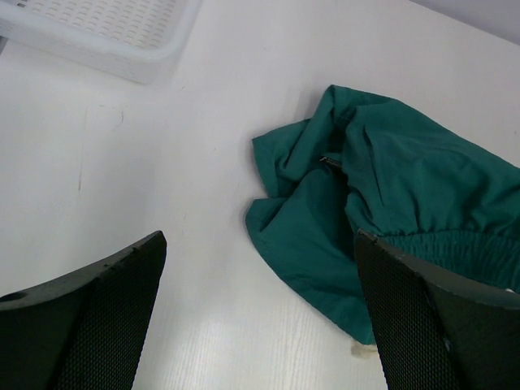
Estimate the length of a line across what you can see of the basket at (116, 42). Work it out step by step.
Real size ≈ 19.8 cm
Edges: (19, 41), (185, 41)
Size in the image = 185 - 19 = 166 px
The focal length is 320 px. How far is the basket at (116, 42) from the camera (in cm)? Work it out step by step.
Distance from the camera = focal length · real size / size in the image = 320 · 19.8 / 166 = 38.2 cm
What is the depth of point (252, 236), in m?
0.388
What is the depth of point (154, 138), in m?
0.395
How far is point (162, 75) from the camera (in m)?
0.420
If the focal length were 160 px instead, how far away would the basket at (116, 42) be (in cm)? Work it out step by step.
Distance from the camera = focal length · real size / size in the image = 160 · 19.8 / 166 = 19.1 cm
